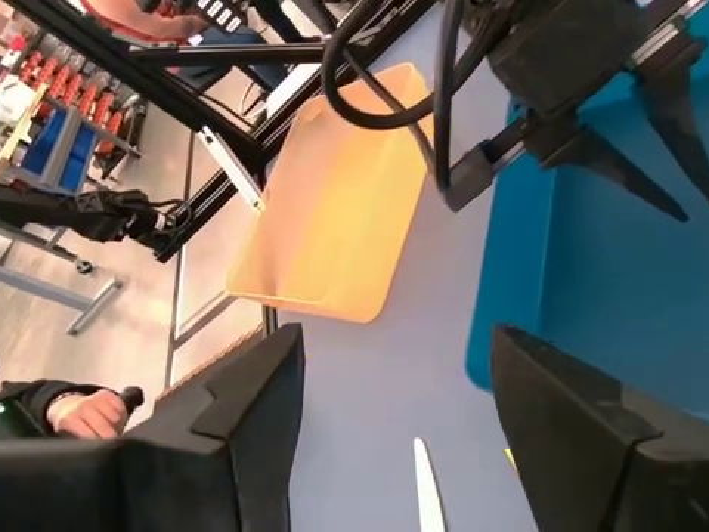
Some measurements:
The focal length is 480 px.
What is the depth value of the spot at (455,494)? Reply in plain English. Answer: From the lens, the spot at (455,494) is about 323 millimetres away.
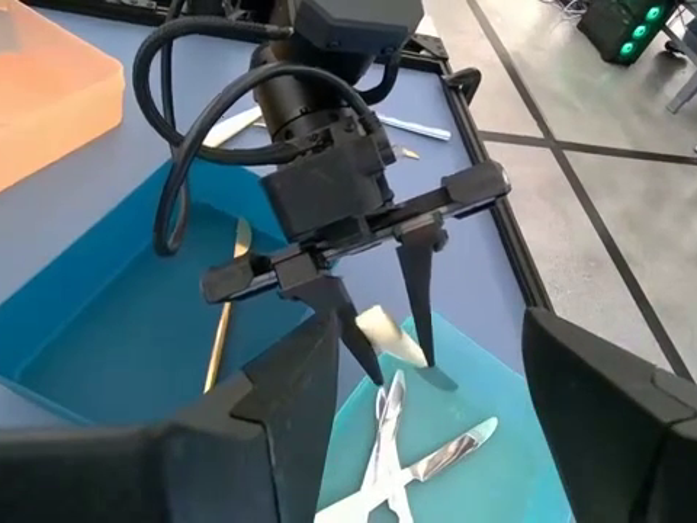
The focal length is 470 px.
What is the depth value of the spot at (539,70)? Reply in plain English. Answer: From the lens, the spot at (539,70) is about 2800 millimetres away.
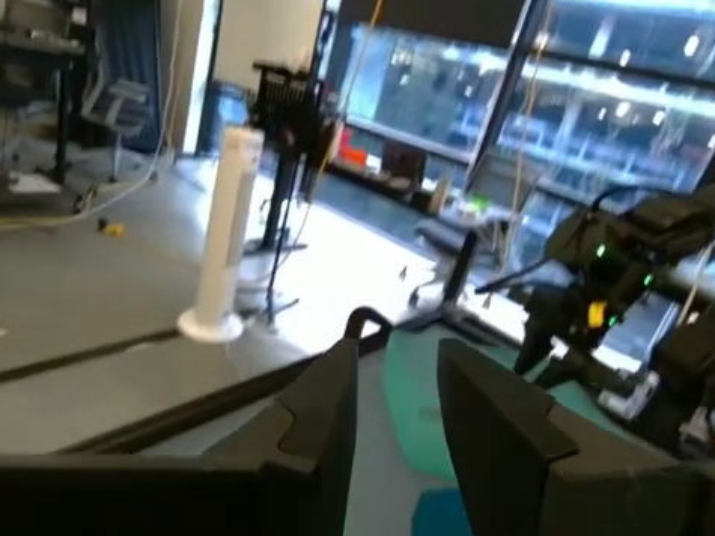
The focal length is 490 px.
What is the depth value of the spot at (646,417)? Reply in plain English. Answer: From the lens, the spot at (646,417) is about 684 millimetres away.
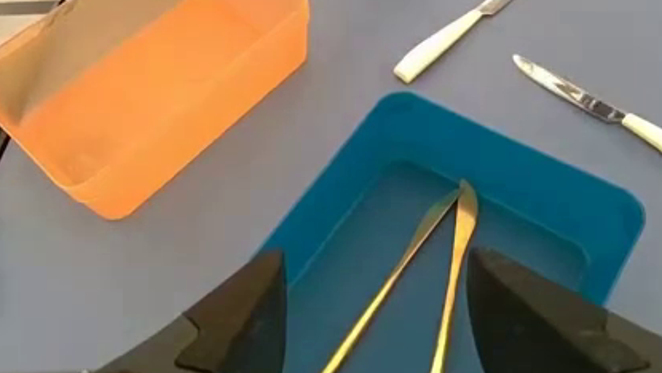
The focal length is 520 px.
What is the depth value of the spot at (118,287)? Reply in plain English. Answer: From the lens, the spot at (118,287) is about 392 millimetres away.
